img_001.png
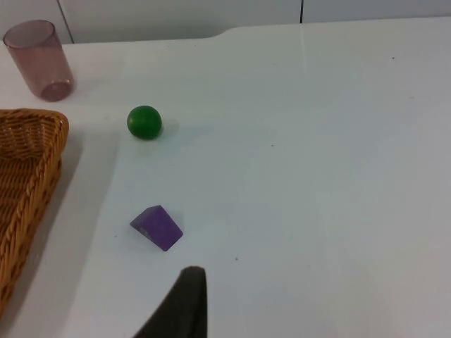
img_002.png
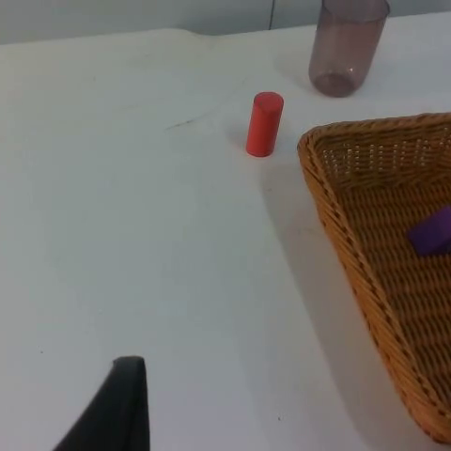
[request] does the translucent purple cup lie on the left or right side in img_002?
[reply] right
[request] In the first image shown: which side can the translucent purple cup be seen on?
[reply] left
